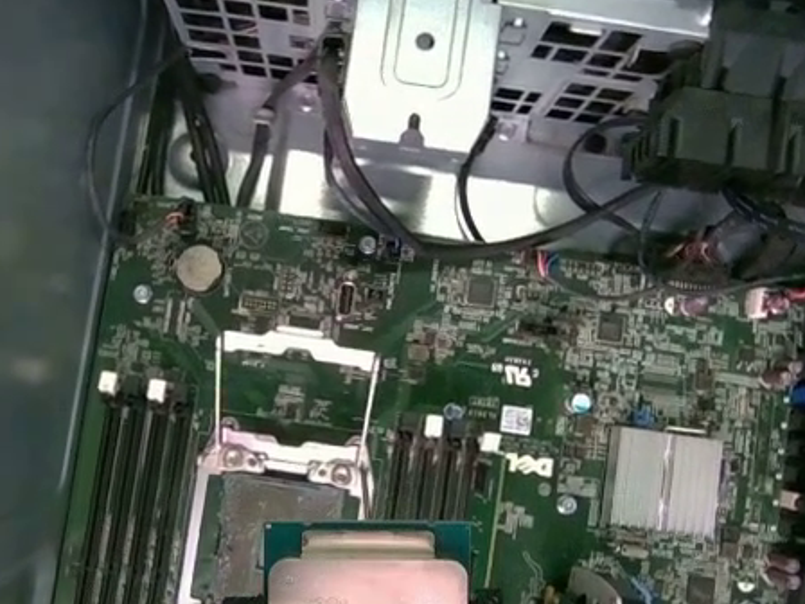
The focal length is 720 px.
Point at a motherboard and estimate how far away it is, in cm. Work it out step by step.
Location: (295, 371)
Edge pixels: (77, 447), (780, 471)
Size in the image = √((780 - 77)² + (471 - 447)²) = 703 px
Real size ≈ 30.3 cm
Distance = focal length × real size / size in the image = 720 × 30.3 / 703 = 31.0 cm
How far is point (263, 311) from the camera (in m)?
0.312
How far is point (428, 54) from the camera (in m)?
0.236
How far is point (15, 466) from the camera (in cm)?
25.3
